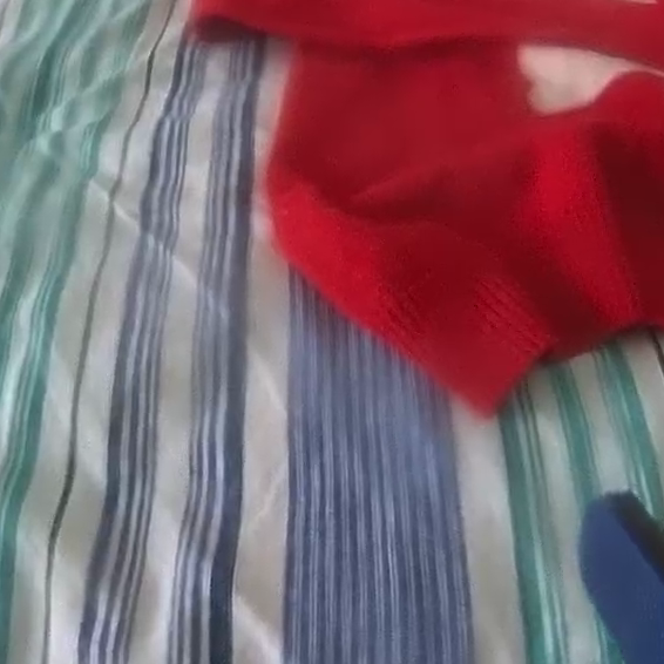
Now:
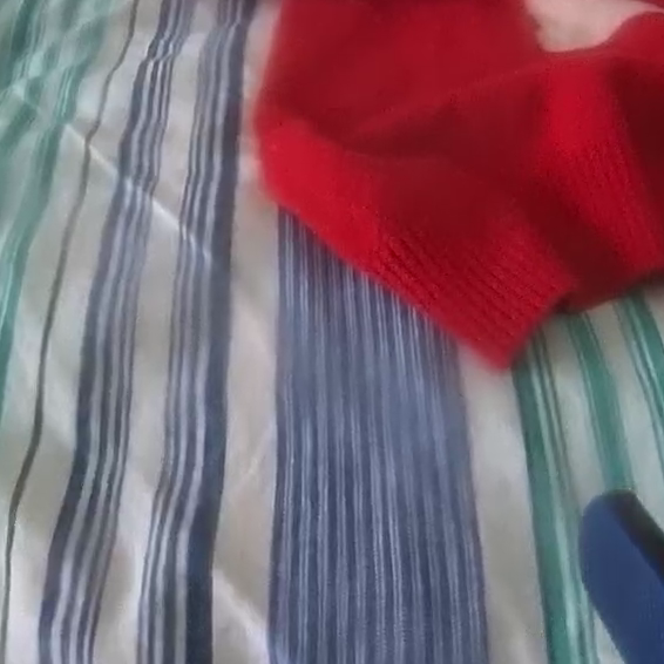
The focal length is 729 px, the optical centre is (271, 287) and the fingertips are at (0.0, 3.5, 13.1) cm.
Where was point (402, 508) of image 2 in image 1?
[400, 540]
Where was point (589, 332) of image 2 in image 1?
[569, 382]
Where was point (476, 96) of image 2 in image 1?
[469, 163]
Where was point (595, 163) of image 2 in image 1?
[577, 224]
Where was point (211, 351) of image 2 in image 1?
[229, 399]
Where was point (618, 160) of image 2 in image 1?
[598, 221]
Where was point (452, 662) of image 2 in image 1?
out of view
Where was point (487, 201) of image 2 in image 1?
[477, 262]
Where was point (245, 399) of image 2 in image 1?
[260, 443]
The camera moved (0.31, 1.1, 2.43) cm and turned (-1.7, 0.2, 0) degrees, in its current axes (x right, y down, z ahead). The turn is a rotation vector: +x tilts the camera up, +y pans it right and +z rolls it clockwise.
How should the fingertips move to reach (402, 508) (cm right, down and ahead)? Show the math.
Match in image 1: (400, 540)
Lens distortion: too large to triangulate
Estimated depth ≈ 17.8 cm
Right of the camera ≈ 3.4 cm
Down from the camera ≈ 5.6 cm
From the fingertips = (right, down, depth) - fingertips = (3.4, 5.6, 17.8) - (0.0, 3.5, 13.1) = (3.4, 2.1, 4.7) cm
Between the fingers? no
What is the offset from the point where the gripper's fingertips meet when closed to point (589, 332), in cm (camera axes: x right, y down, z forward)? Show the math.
Match in image 1: (569, 382)
Lens distortion: too large to triangulate
Estimated depth ≈ 20.2 cm
Right of the camera ≈ 9.5 cm
Down from the camera ≈ 1.3 cm
From the fingertips = (right, down, depth) - fingertips = (9.5, 1.3, 20.2) - (0.0, 3.5, 13.1) = (9.5, -2.2, 7.1) cm
Between the fingers? no
